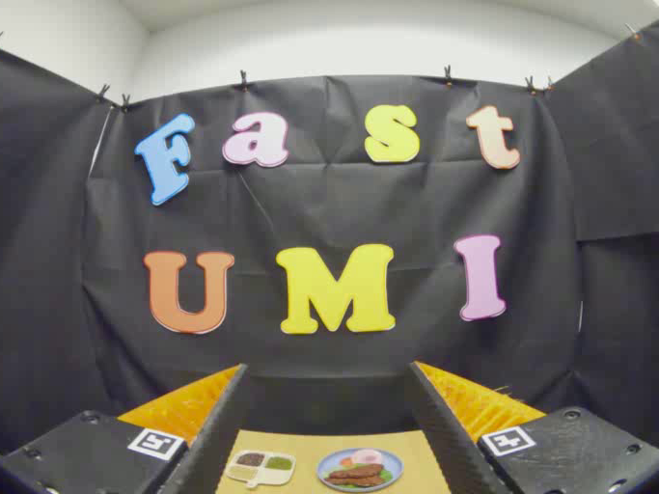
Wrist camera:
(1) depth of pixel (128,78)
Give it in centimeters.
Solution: 148.6
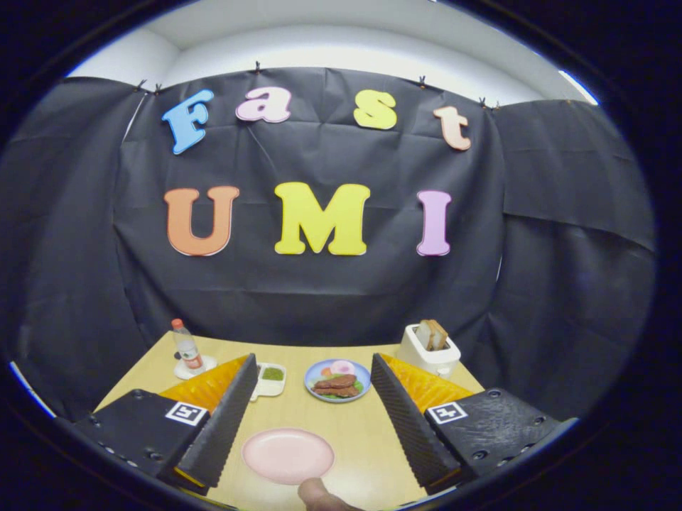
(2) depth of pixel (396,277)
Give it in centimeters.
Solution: 93.1
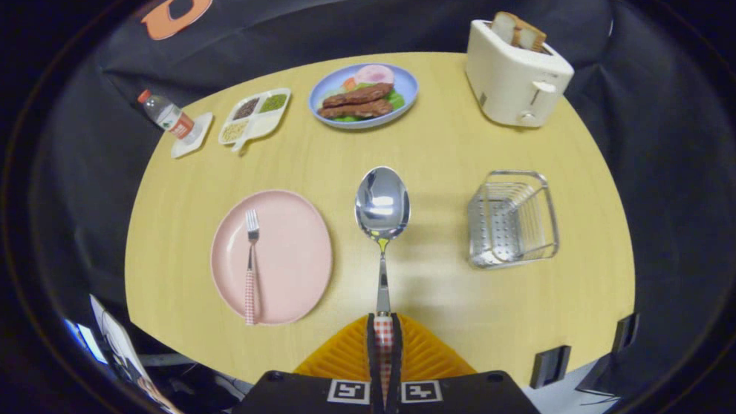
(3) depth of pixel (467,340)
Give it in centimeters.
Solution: 23.4
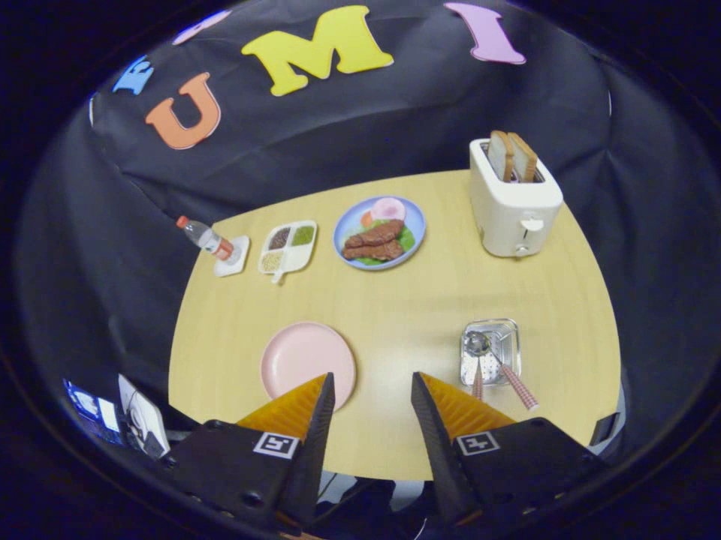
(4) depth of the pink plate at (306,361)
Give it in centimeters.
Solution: 42.1
